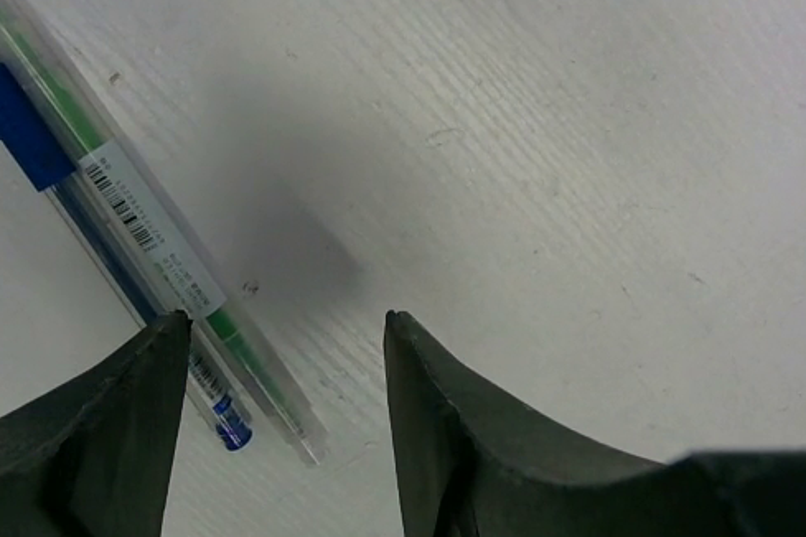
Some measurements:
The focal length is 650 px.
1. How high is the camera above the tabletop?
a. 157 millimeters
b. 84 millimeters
a. 157 millimeters
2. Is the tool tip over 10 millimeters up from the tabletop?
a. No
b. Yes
b. Yes
